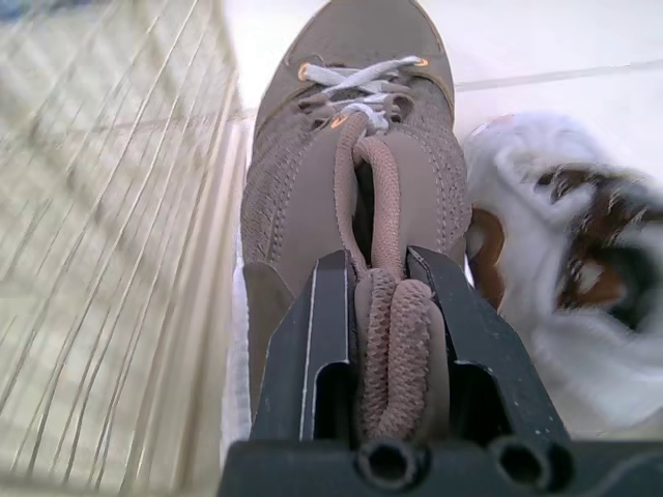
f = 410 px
1. Where in the image can you see a brown shoe?
352,166
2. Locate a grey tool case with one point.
There isn't a grey tool case in this view.
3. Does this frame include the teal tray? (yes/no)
no
